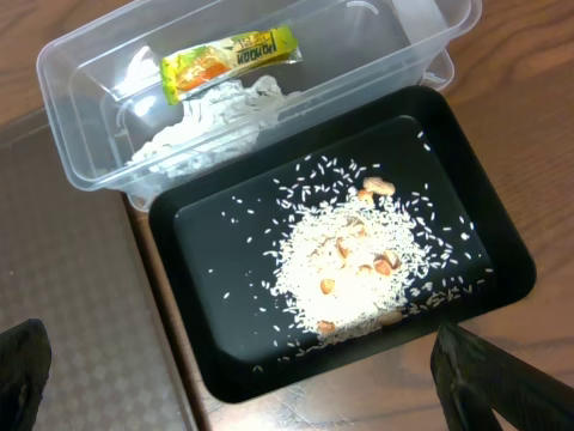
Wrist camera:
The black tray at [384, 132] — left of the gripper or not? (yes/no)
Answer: No
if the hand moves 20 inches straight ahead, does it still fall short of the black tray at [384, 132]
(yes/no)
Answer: No
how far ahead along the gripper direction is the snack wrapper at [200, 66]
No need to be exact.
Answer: 0.32 meters
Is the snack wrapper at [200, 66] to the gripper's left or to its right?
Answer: Left
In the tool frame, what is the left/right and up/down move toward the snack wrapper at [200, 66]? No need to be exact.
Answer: Left: 0.04 meters, up: 0.05 meters
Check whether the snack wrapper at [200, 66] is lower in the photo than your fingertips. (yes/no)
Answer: No
